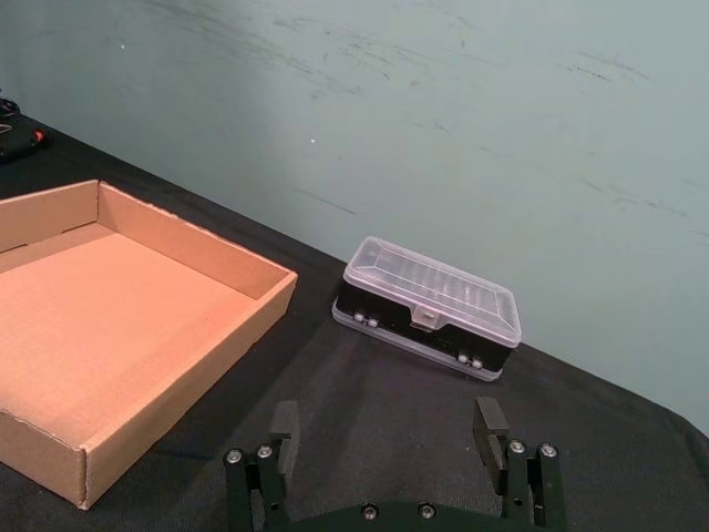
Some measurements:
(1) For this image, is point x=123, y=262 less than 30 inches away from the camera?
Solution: yep
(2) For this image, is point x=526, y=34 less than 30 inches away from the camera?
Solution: yep
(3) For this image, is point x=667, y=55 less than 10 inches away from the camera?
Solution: nope
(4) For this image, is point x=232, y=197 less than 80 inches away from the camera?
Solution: yep
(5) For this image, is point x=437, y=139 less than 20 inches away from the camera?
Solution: nope
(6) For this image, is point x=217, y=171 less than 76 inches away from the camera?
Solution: yep
